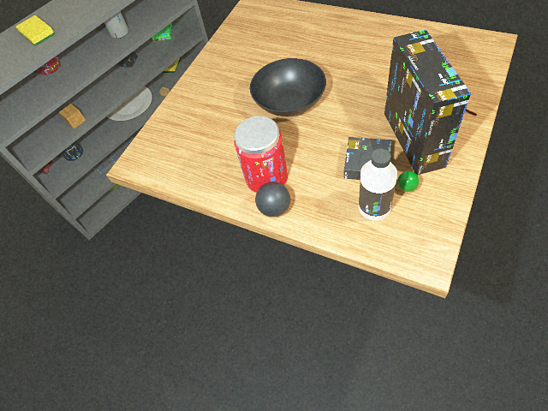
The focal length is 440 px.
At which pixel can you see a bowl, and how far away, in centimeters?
[288,86], 103.2 centimeters

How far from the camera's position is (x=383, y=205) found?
77.9 centimetres

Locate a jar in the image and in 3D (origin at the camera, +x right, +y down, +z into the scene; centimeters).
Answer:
(260,151), at (-2.3, -9.3, 77.4)

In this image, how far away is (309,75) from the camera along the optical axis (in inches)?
39.81

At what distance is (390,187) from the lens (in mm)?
740

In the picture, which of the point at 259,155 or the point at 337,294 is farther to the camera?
the point at 337,294

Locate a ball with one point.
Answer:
(272, 199)

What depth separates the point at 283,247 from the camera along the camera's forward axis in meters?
1.709

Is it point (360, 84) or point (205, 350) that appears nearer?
point (360, 84)

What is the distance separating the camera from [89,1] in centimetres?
144.8

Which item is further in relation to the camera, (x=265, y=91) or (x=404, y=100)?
(x=265, y=91)

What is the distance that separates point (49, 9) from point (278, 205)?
1172 millimetres

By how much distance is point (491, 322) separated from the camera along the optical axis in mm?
1465

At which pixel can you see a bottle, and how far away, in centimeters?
(377,186), 73.3 centimeters

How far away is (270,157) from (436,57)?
330 mm

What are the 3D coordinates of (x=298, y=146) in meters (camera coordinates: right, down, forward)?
(0.052, -0.124, 0.939)

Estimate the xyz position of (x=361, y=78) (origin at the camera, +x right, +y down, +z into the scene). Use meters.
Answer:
(0.203, -0.294, 1.026)

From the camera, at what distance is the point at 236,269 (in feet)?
5.519

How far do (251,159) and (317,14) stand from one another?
23.43 inches

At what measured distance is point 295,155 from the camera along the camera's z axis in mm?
928

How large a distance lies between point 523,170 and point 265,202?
1393 mm
